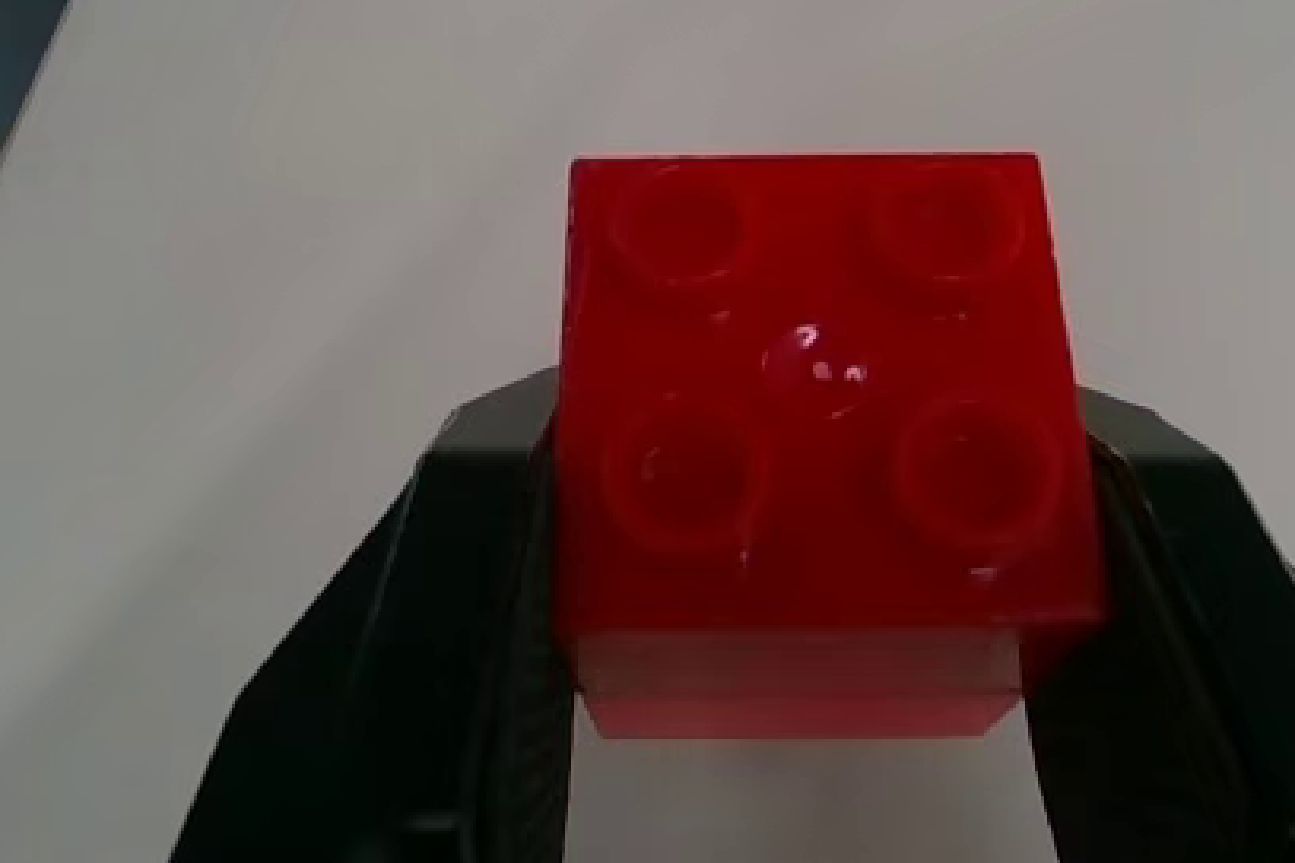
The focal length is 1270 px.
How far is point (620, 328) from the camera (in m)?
0.079
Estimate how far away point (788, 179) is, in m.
0.083
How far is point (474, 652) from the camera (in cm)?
6.2
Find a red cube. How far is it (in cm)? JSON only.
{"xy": [826, 461], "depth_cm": 7.5}
